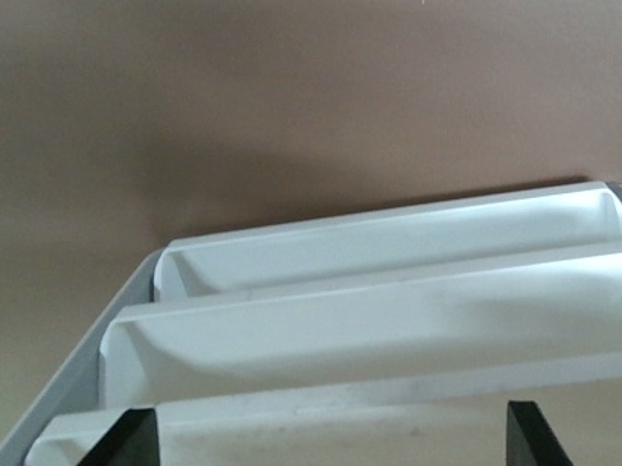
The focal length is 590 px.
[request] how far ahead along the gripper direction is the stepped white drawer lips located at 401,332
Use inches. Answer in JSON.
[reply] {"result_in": 4.4}
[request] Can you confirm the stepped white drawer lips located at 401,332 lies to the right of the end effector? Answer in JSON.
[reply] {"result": true}
